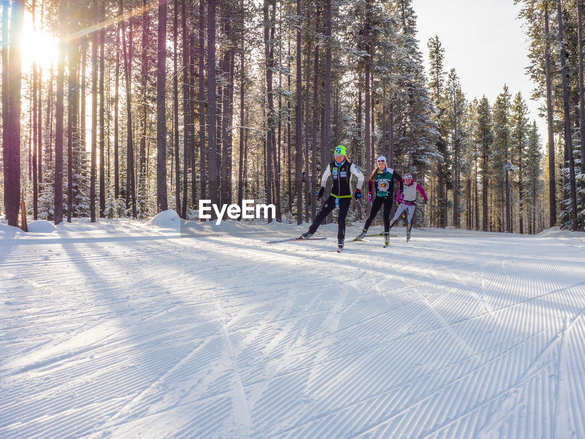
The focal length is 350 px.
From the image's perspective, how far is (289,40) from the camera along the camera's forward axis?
2245 centimetres

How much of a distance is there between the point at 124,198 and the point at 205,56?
1855 cm

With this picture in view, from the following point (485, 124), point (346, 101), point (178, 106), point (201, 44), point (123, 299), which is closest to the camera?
point (123, 299)

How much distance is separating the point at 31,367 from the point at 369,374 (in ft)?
7.66

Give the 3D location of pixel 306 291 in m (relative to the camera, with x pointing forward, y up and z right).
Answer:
(4.66, -0.95, 0.18)

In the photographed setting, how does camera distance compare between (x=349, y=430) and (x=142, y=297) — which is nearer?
(x=349, y=430)

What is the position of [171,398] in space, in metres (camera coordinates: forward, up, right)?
(2.09, -1.06, -0.72)

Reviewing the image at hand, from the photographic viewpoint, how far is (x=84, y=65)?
2164 centimetres

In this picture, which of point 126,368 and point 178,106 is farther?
point 178,106

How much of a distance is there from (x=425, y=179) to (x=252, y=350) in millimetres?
33249

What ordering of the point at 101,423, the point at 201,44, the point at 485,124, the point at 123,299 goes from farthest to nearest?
the point at 485,124 → the point at 201,44 → the point at 123,299 → the point at 101,423

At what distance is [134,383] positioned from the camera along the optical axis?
225 cm

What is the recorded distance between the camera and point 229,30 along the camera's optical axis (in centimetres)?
1984

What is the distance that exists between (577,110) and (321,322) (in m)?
34.0

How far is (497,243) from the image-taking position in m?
12.3

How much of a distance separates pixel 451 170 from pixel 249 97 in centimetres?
2546

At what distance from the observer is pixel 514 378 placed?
7.99 ft

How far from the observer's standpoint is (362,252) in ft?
28.6

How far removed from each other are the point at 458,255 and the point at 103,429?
28.3 feet

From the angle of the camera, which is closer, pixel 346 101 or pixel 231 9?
pixel 231 9

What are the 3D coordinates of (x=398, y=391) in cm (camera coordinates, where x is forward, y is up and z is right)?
(225, -108, 66)

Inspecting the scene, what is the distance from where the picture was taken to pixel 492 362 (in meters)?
2.68

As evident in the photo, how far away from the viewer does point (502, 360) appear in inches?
107
